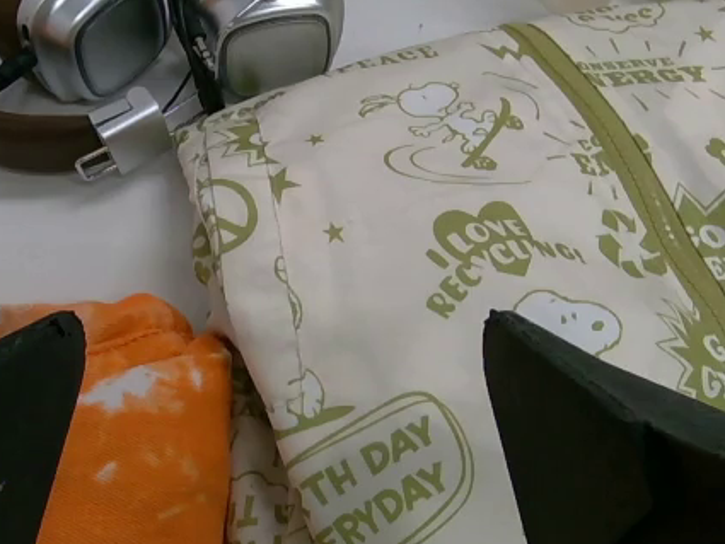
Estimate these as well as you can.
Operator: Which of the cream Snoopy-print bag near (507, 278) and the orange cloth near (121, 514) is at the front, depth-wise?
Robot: orange cloth
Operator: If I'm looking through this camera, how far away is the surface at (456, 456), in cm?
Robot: 19.0
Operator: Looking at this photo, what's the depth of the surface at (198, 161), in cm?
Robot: 23.4
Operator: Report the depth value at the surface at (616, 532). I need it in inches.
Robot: 3.6
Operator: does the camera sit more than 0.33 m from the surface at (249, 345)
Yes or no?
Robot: No.
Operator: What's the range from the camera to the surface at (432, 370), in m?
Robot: 0.197
